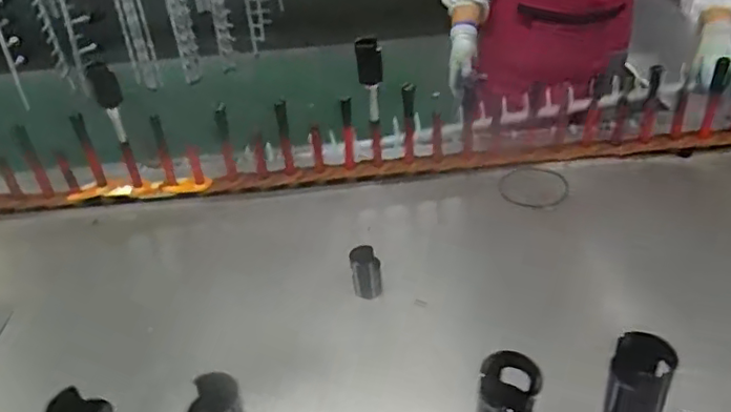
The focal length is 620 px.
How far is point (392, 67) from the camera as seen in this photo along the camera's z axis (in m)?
2.136

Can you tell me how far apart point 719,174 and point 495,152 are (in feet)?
1.188

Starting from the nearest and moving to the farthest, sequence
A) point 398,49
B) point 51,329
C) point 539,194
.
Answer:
point 51,329 → point 539,194 → point 398,49

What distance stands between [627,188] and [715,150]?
0.517ft

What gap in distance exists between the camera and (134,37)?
2226mm

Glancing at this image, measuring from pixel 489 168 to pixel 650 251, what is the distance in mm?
308

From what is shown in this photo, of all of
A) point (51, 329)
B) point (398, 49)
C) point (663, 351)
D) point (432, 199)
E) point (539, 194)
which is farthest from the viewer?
point (398, 49)

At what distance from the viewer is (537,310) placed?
113.6cm

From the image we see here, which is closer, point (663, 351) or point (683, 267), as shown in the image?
point (663, 351)

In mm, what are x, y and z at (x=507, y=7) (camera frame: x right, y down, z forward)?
(326, -454, 1416)

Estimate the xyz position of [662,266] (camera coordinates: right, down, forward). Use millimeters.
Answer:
(507, 103, 1055)

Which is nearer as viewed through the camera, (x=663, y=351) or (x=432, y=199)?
(x=663, y=351)

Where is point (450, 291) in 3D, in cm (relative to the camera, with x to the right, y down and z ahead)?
(15.8, 16.0, 115.3)

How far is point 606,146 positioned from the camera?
41.77 inches

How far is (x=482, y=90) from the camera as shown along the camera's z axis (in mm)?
1367

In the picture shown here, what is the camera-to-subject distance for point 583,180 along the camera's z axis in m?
1.081

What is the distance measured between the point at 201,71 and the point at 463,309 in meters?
1.621

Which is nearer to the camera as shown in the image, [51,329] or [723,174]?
[51,329]

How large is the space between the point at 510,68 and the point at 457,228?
0.538m

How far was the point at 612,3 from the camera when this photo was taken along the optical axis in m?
1.369

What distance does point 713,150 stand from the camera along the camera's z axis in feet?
3.446

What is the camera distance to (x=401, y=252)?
1119mm

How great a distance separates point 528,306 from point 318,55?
5.991 feet
